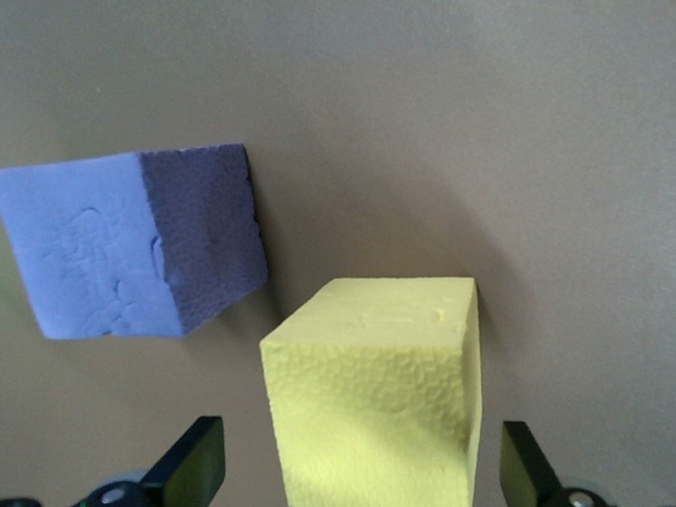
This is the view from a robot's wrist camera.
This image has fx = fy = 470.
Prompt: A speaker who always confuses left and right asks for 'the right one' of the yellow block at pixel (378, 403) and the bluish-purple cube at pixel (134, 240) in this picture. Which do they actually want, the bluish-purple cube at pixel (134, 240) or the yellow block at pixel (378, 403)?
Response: The bluish-purple cube.

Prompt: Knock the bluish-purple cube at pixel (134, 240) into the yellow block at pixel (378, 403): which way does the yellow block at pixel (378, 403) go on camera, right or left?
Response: Right.

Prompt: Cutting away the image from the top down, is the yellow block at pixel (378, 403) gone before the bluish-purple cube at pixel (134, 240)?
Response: No.

